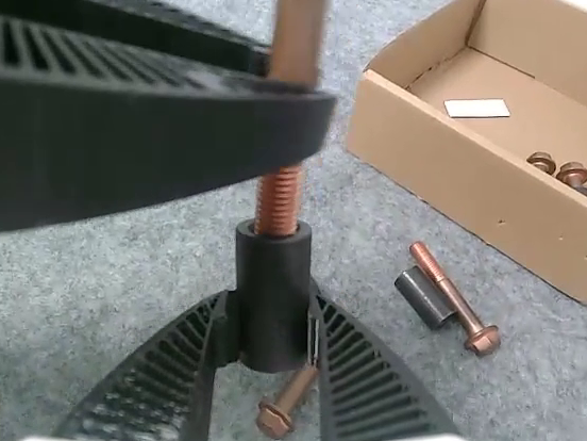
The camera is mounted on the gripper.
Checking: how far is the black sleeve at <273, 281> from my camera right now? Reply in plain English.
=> Roughly 11.6 cm.
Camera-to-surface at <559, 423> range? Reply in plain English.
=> The camera is 24.9 cm from the surface at <559, 423>.
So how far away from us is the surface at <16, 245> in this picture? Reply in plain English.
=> About 28.1 cm.
